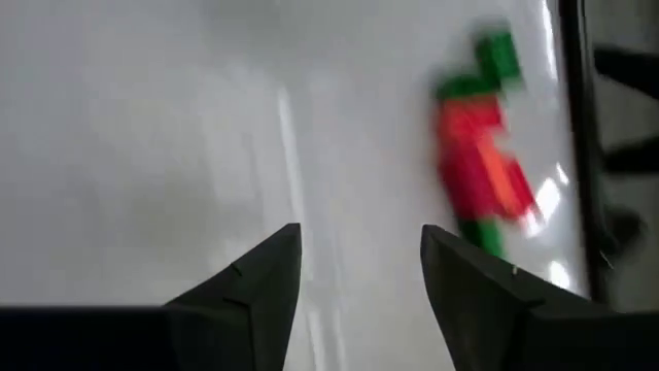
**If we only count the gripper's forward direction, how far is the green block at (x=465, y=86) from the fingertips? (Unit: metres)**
0.228 m

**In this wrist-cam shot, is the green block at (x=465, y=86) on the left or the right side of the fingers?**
right

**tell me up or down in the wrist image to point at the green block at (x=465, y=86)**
up

